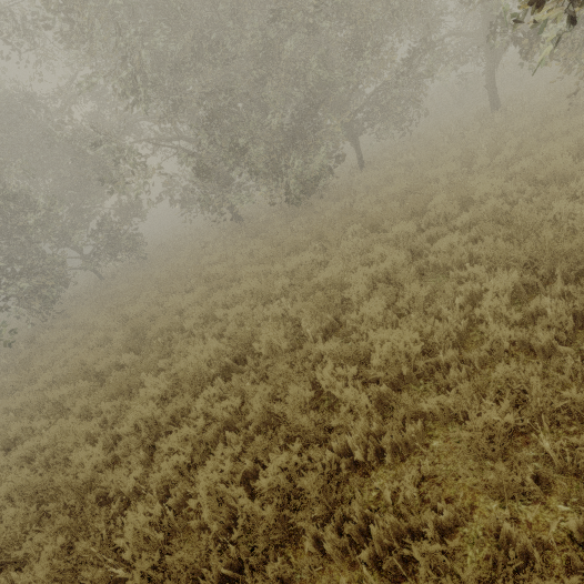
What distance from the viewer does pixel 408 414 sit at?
4.01 m

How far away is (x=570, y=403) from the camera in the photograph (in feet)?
10.2

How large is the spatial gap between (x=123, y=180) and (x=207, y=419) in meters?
11.8

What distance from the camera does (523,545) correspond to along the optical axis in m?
2.45

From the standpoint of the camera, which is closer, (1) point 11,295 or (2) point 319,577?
(2) point 319,577

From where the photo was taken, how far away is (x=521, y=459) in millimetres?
3069

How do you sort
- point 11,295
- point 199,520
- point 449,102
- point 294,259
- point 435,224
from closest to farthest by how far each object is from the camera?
point 199,520
point 435,224
point 294,259
point 11,295
point 449,102

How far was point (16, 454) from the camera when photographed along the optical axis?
6906 millimetres

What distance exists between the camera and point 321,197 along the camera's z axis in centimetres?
1533

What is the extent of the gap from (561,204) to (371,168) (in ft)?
39.8

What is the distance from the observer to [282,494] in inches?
151

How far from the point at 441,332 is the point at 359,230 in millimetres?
5467

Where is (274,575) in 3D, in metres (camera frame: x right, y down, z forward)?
(-0.15, 2.49, 3.06)

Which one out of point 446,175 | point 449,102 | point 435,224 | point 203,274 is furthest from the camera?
point 449,102

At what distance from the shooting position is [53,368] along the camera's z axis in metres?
11.4

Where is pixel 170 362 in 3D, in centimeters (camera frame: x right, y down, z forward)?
(-272, 159, 803)

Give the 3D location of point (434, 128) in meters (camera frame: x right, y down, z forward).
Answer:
(7.93, -9.07, 19.65)

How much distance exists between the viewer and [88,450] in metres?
6.13

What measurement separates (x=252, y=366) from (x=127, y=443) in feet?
7.68

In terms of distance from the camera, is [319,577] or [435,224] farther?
[435,224]

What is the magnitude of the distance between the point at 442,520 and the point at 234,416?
327 cm

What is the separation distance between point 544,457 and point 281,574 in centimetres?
254

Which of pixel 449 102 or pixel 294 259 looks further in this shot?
pixel 449 102
